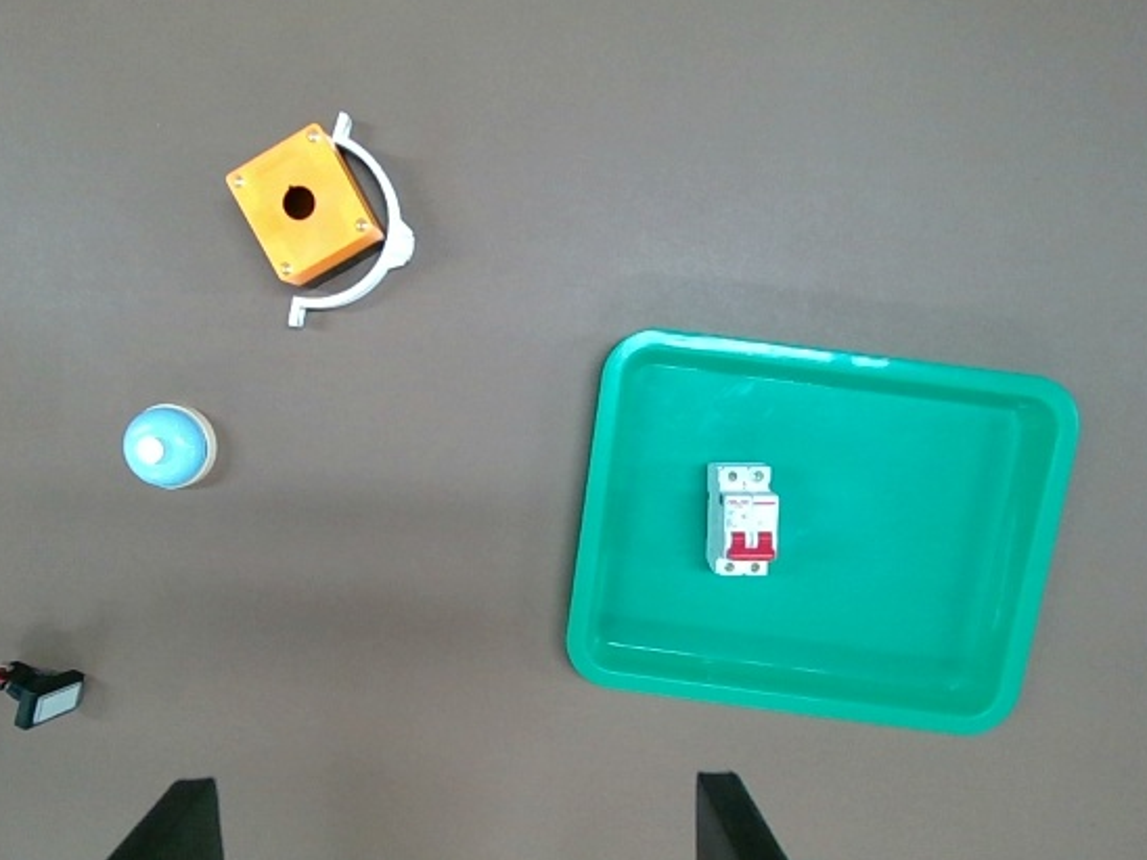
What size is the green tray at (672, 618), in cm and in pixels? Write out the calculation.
Actual size ≈ 33.1 cm
Edges: (585, 500), (1049, 562)
Apparent size = √((1049 - 585)² + (562 - 500)²) = 468 px
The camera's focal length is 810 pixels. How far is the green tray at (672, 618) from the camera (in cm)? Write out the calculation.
Depth = focal length × actual size / apparent size = 810 × 33.1 / 468 = 57.3 cm
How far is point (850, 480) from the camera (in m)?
0.59
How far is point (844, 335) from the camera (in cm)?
58.1
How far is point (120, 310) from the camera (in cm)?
60.7
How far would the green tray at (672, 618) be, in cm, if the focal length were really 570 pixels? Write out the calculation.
Depth = focal length × actual size / apparent size = 570 × 33.1 / 468 = 40.3 cm
